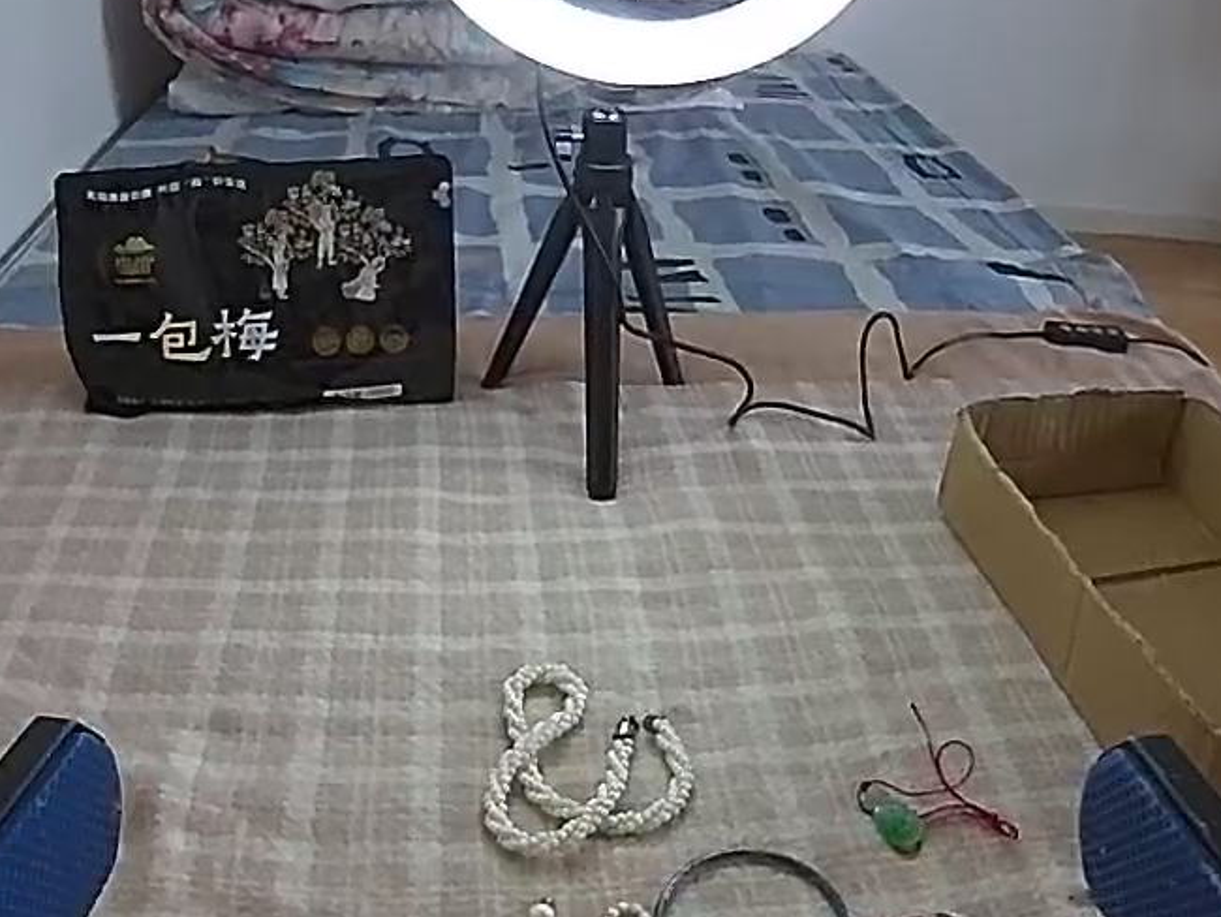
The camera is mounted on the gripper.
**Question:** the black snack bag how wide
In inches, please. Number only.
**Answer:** 5.7

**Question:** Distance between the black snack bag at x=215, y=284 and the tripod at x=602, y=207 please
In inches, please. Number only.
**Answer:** 9.0

